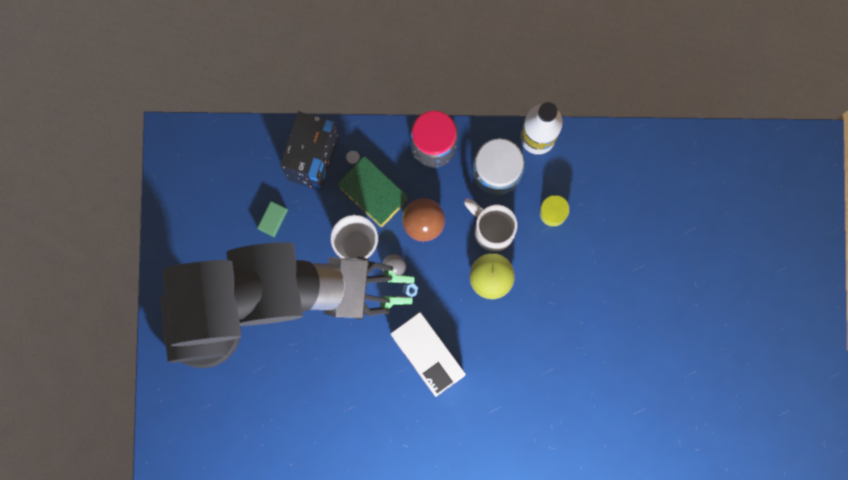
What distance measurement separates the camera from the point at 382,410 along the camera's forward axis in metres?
2.829

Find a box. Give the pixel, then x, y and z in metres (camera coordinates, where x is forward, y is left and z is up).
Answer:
(427, 354), at (2.760, -0.006, -0.187)

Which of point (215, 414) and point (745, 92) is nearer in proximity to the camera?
point (215, 414)

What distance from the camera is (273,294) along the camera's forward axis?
2.380m

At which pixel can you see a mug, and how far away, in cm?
(493, 226), 285.9 cm

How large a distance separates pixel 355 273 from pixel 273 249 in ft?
0.535

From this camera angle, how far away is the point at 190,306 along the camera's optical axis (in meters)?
2.303

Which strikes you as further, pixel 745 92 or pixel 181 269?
pixel 745 92

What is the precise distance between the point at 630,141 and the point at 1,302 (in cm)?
150.9

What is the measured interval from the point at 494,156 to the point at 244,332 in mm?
515

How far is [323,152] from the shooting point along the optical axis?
2.712 metres

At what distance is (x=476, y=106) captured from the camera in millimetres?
3694

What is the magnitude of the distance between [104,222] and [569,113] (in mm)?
1040

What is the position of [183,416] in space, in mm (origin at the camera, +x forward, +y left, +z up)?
(2827, 403, -296)

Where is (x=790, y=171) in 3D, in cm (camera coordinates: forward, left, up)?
(287.4, -62.4, 11.7)

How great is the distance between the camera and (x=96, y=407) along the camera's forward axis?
3.620 metres

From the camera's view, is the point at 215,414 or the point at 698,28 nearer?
the point at 215,414

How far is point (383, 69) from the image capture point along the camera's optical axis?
370.3 centimetres

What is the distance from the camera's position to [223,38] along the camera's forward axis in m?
3.710
